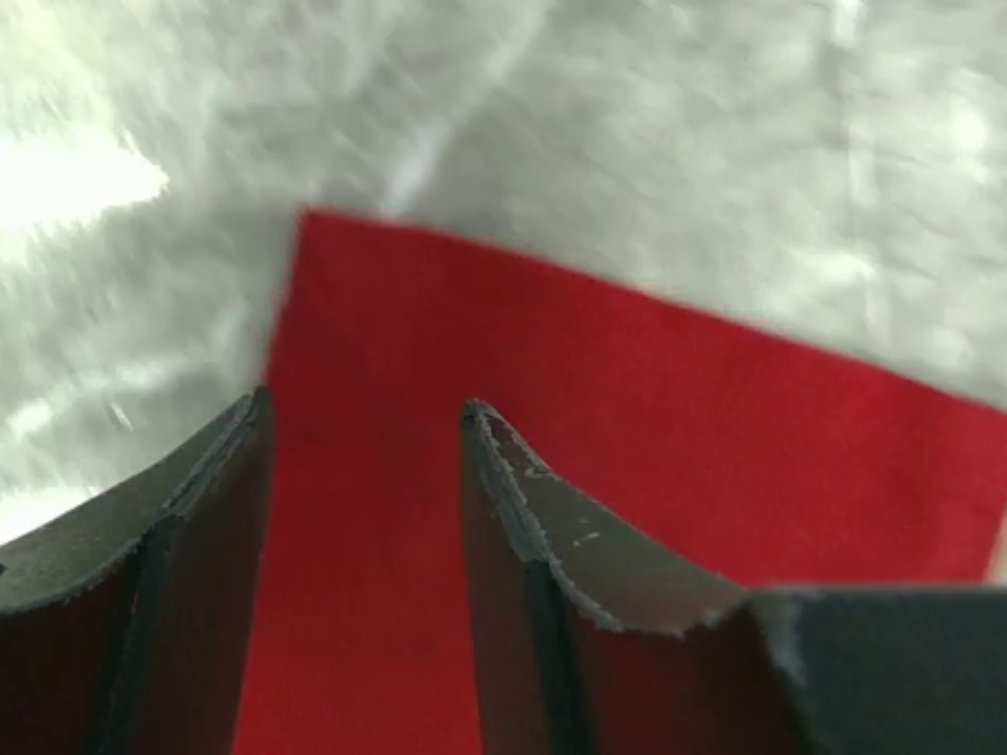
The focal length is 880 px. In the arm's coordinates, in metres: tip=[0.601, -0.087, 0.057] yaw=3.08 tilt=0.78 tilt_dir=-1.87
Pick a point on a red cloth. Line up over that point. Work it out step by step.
Red cloth: at (775, 459)
Spot straight below the gripper: (334, 377)
Offset right in the picture ≈ 0.104 m
Offset up in the picture ≈ -0.022 m
Picture right, in the arm's axes = (cos(yaw), sin(yaw)) = (cos(3.08), sin(3.08)) = (-0.998, 0.062)
Picture up, in the arm's axes = (-sin(yaw), cos(yaw)) = (-0.062, -0.998)
Move = offset right · picture right + offset up · picture up = 0.104 · (-0.998, 0.062) + (-0.022) · (-0.062, -0.998) = (-0.102, 0.028) m
New position = tip + move = (0.601, -0.087) + (-0.102, 0.028) = (0.499, -0.059) m
Length of the move = √((-0.102)² + 0.028²) = 0.106 m
Lined up already (within 0.02 m)? 0.106 ≥ 0.02, so no
